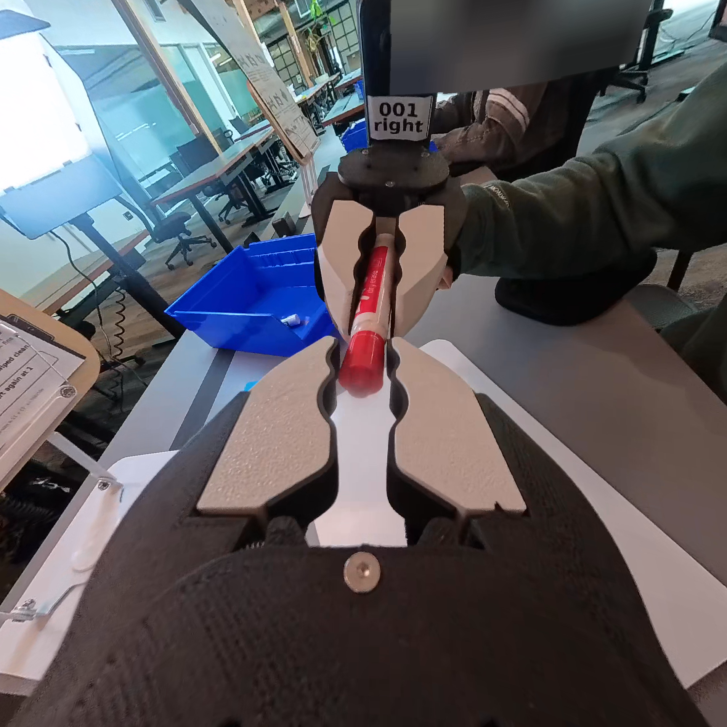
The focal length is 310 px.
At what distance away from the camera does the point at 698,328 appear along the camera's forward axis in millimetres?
318

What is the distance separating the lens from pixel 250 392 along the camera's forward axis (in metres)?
0.095

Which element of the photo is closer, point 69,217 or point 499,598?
point 499,598

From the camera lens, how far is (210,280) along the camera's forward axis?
23.39 inches

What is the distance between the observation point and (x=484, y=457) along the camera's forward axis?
75 mm

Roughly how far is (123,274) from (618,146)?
896 millimetres

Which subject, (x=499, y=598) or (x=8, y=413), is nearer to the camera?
(x=499, y=598)

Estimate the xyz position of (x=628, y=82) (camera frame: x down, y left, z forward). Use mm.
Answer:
(-2197, -2067, 2387)

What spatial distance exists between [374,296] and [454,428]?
0.287 ft

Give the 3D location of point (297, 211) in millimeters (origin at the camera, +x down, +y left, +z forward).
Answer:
(-570, 247, 1145)

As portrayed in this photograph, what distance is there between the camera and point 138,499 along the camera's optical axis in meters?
0.065

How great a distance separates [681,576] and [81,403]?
3.030 metres

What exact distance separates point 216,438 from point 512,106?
998mm

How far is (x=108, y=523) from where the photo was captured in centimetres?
37.6

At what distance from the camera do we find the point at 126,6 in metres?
3.585

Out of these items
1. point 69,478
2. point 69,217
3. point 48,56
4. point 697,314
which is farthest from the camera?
point 69,478

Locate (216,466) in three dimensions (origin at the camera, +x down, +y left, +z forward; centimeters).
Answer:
(2.4, 3.4, 7.2)

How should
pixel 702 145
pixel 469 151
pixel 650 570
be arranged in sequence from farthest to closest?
pixel 469 151, pixel 702 145, pixel 650 570

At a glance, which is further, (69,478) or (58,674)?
(69,478)

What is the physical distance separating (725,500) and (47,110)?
2.964ft

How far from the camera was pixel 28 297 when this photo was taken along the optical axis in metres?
1.774

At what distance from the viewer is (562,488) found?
6.8cm

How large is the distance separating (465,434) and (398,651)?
0.162 feet
